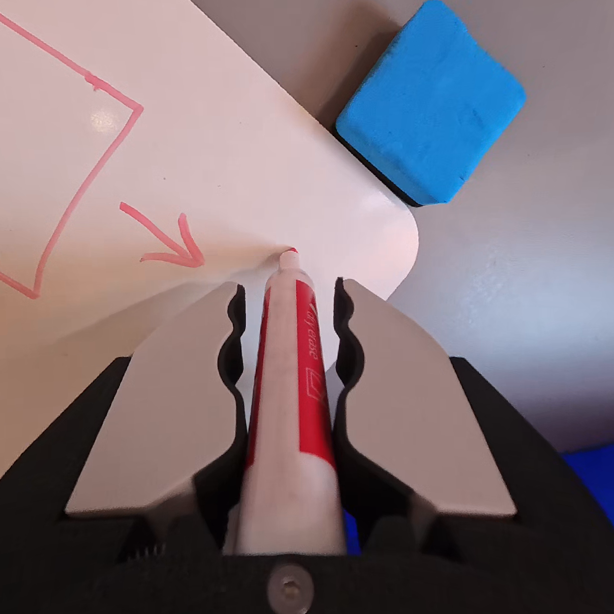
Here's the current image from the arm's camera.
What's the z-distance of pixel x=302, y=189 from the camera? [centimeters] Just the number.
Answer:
15.9
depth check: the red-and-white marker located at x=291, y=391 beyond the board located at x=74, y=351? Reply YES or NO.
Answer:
NO
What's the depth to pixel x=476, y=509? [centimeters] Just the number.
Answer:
6.3
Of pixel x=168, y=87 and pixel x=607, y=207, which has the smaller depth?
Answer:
pixel x=168, y=87
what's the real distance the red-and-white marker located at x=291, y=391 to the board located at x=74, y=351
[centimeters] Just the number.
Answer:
11.7
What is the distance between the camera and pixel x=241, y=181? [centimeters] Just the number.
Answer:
15.4
